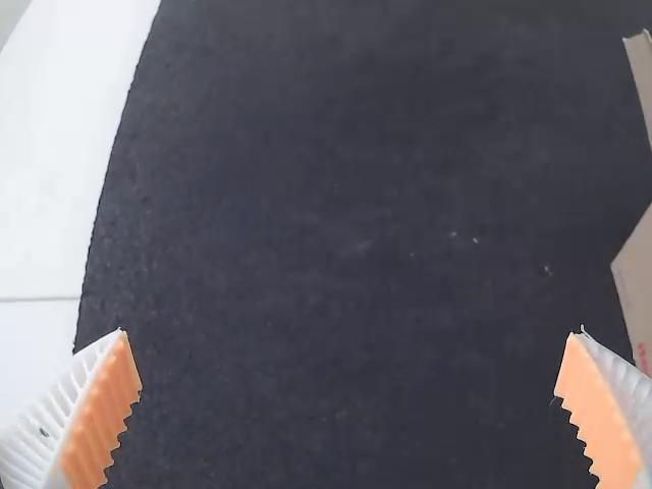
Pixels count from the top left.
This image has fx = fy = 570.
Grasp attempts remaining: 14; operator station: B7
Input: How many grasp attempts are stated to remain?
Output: 14 grasp attempts
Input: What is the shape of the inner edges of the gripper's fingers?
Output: Serrated, with a row of ridges
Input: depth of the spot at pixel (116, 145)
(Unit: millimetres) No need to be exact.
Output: roughly 463 millimeters
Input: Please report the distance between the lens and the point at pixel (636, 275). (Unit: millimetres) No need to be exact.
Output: roughly 354 millimeters
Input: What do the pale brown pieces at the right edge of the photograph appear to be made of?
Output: Cardboard
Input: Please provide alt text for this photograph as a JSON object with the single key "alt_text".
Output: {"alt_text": "View from a gripper whose two ribbed fingers frame an empty dark surface, with a white area on the left and pale brown pieces at the right edge."}
